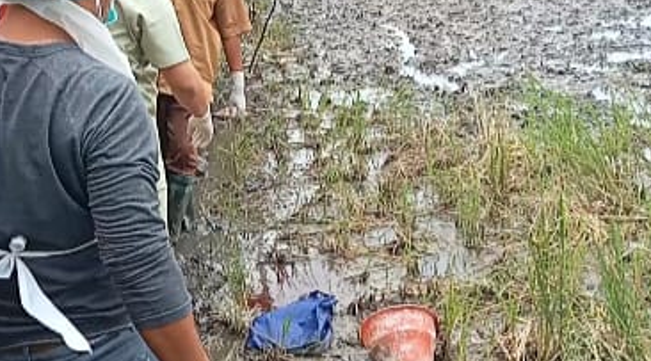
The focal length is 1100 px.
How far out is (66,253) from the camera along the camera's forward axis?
74.3 inches

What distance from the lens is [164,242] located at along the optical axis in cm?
180

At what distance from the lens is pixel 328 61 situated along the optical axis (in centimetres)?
745

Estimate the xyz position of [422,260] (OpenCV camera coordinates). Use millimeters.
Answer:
(360, 299, 4154)

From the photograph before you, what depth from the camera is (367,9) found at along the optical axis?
887 cm

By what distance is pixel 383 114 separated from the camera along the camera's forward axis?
19.0ft

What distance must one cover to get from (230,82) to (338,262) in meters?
1.52

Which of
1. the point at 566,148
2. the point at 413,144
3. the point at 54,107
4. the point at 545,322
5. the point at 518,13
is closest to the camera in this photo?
the point at 54,107

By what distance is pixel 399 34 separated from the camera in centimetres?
804

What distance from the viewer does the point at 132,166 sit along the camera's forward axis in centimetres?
177

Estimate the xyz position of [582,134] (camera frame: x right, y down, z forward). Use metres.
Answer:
(1.00, -0.18, 4.39)

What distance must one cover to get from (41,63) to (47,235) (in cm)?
30

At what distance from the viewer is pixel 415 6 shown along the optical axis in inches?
349

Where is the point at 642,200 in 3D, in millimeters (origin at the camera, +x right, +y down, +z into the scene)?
(1151, 70, 4105)

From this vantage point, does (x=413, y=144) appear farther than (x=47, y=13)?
Yes

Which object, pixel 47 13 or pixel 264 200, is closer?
pixel 47 13

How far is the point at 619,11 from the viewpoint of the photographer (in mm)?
7744

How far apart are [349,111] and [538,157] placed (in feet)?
4.87

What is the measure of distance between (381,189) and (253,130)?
4.10 ft

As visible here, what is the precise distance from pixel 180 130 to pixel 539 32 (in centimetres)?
395

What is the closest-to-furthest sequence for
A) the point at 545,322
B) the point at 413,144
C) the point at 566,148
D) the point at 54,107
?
the point at 54,107
the point at 545,322
the point at 566,148
the point at 413,144

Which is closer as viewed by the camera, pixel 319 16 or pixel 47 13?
pixel 47 13

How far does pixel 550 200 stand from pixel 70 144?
2620mm
